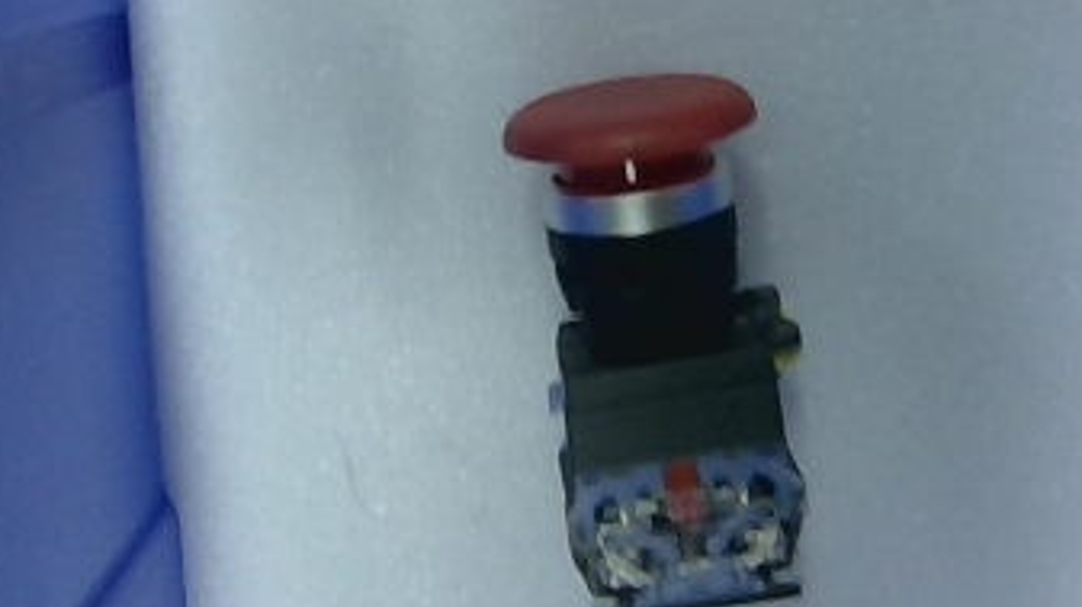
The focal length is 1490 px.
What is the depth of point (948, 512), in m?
0.25
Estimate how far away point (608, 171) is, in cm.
21.8
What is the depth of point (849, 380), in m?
0.25
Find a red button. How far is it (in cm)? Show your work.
Position in the image: (618, 136)
Edge pixels: (505, 147), (751, 120)
Span in pixels = √((751 - 505)² + (147 - 120)²) = 247 px
True span ≈ 3.6 cm
Distance = focal length × true span / span in pixels = 1490 × 3.6 / 247 = 21.7 cm
